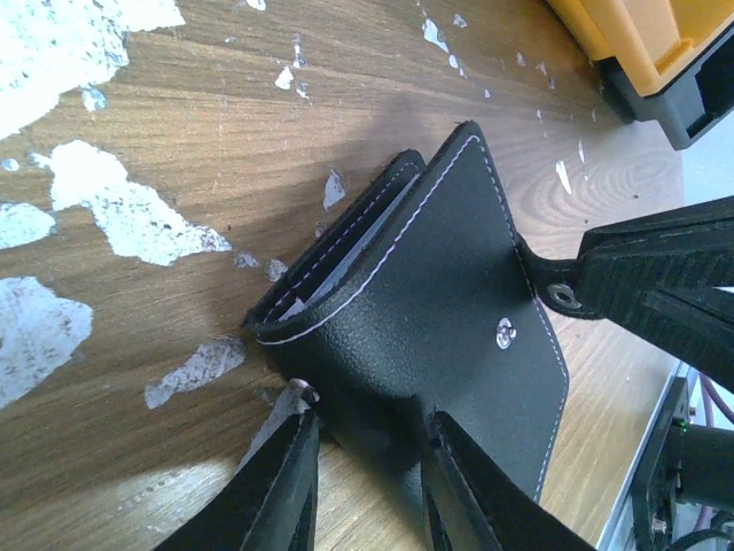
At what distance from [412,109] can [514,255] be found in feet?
0.17

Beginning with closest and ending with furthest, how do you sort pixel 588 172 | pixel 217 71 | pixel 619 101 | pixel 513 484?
pixel 513 484 → pixel 217 71 → pixel 588 172 → pixel 619 101

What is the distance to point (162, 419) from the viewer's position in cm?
7.6

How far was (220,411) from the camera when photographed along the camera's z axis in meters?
0.08

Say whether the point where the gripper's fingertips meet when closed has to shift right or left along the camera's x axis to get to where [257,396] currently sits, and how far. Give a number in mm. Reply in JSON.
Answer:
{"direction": "left", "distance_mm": 22}

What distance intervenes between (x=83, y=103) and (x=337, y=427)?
0.233 feet

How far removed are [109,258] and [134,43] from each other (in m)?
0.04

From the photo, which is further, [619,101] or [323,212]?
[619,101]

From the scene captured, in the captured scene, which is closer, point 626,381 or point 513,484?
point 513,484

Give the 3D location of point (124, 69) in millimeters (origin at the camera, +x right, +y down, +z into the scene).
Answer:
(-39, -34, 73)

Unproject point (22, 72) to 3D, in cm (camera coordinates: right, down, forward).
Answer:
(-4.8, -2.9, 6.3)

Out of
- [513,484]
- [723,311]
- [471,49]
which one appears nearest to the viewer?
[513,484]

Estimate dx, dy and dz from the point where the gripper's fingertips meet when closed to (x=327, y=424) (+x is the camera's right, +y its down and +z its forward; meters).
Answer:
(-0.008, -0.005, -0.005)

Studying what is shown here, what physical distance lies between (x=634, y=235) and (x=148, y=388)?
0.352ft

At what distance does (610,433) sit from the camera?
27.9cm

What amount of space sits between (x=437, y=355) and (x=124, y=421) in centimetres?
6.2

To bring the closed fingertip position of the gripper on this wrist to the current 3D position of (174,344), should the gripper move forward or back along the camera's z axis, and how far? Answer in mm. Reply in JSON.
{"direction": "back", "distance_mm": 17}

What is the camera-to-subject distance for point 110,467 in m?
0.07

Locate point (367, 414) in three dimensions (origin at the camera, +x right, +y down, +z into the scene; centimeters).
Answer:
(0.0, 2.6, 8.8)

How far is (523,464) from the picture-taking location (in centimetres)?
13.4

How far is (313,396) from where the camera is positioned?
0.278 feet

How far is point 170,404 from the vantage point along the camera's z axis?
77 mm

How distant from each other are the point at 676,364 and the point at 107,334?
54.2 centimetres

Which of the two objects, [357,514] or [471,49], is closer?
[357,514]

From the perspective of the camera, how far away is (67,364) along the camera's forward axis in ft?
0.22

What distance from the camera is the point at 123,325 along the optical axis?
72 millimetres

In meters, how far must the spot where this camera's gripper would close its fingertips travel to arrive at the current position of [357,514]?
0.03
